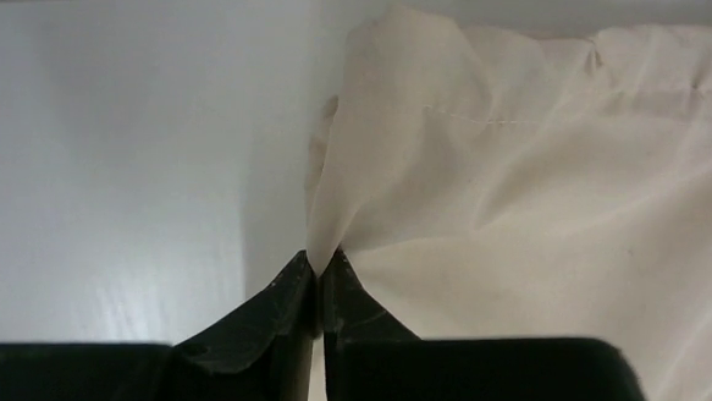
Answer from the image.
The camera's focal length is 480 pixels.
<question>Along the approach direction, how far is the cloth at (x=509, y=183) past the fingertips?</question>
<answer>4.3 cm</answer>
<question>How far must I translate sideways so my jaws align with the cloth?</question>
<answer>7.0 cm right</answer>
